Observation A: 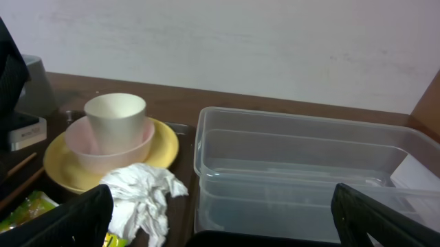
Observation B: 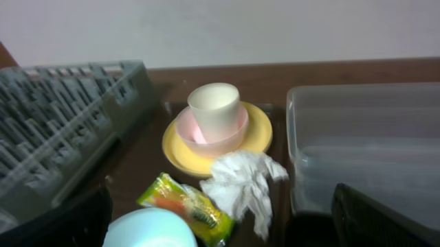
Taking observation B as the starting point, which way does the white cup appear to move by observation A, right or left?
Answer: left
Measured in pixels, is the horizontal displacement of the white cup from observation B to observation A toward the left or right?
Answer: left
